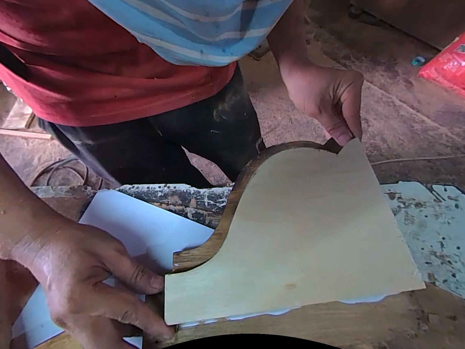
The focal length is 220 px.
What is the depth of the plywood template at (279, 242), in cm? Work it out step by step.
Edges: (164, 318), (424, 282)
True size ≈ 28.3 cm
Size in the image = √((424 - 164)² + (318 - 282)²) = 262 px
Depth = focal length × true size / size in the image = 220 × 28.3 / 262 = 23.8 cm
